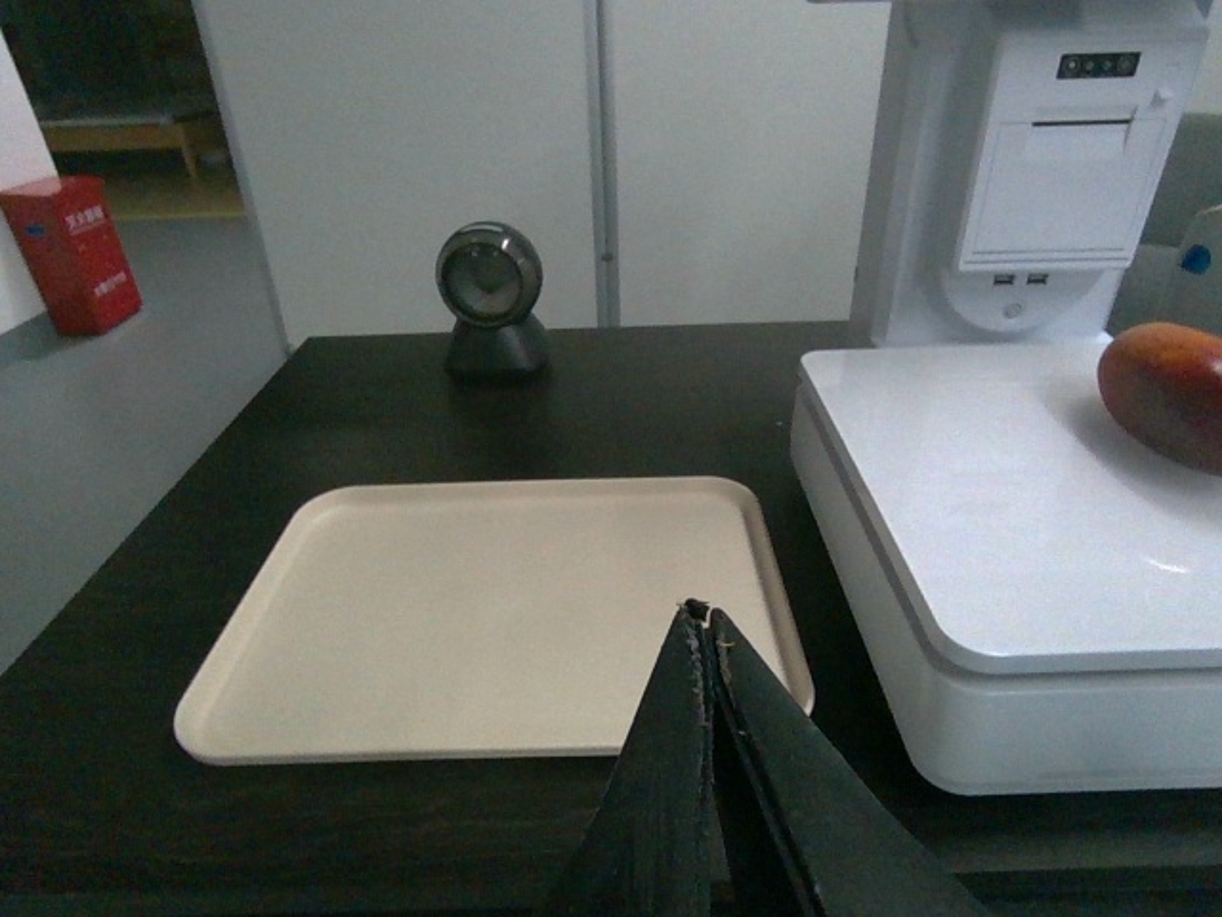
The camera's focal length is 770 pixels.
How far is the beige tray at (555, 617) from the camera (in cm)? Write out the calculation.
Real span ~ 30.7 cm
Endpoints: (225, 626), (790, 611)
Span in pixels = sqrt((790 - 225)**2 + (626 - 611)**2) = 565 px
Depth = focal length * real span / span in pixels = 770 * 30.7 / 565 = 41.8 cm
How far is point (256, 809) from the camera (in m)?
0.34
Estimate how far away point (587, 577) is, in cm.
45.8
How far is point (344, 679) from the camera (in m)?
0.40
